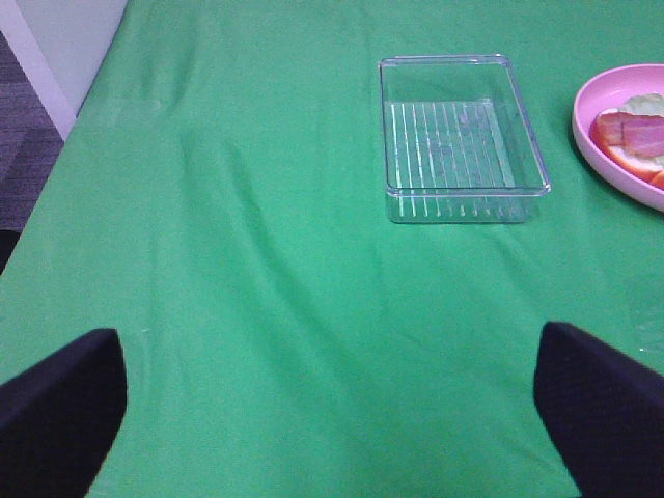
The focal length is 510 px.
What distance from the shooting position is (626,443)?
0.295ft

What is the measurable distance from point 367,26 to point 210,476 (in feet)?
1.802

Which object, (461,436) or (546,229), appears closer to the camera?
(461,436)

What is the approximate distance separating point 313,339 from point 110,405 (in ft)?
0.922

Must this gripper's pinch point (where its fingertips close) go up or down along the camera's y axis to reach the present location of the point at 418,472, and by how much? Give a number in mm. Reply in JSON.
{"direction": "down", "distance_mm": 125}

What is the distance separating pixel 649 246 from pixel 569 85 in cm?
22.3

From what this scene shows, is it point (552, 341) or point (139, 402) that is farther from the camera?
point (139, 402)

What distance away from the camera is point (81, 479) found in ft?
0.332

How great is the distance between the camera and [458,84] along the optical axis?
0.557m

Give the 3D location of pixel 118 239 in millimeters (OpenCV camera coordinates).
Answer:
(-185, 11, 452)

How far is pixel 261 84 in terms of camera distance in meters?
0.591

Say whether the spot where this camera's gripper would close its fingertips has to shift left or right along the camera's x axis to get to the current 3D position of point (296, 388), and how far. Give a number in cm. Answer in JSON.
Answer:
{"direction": "left", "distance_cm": 2.4}

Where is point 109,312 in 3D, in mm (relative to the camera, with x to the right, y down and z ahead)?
(-174, 68, 406)

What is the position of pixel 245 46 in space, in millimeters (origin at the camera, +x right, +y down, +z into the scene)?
(-106, -225, 641)

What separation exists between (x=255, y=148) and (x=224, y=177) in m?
0.049

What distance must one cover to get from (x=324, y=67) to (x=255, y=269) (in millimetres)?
294

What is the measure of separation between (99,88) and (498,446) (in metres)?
0.541

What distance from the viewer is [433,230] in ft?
1.482

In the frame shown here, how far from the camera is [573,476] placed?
0.352 ft

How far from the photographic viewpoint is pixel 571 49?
61.9cm

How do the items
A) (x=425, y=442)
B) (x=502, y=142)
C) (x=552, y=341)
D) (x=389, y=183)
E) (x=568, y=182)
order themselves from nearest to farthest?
1. (x=552, y=341)
2. (x=425, y=442)
3. (x=389, y=183)
4. (x=568, y=182)
5. (x=502, y=142)

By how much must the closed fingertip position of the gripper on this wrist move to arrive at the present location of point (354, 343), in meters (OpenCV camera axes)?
(0.018, 0.057, 0.264)

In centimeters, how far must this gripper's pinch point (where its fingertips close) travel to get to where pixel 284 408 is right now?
25.6

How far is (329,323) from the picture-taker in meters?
0.396

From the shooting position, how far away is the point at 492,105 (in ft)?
1.813

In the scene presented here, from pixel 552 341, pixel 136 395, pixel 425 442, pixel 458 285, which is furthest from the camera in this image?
pixel 458 285

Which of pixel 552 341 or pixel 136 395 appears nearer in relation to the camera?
pixel 552 341
